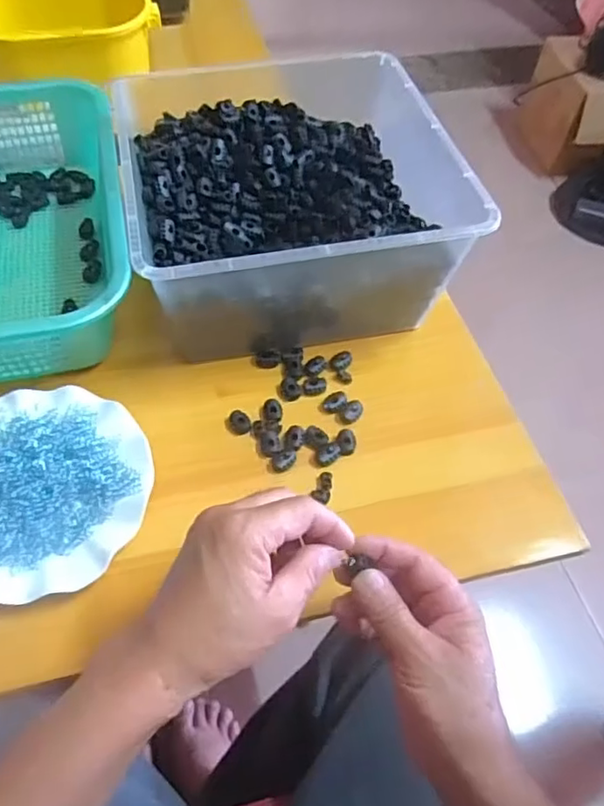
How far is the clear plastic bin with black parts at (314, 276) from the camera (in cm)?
59.5
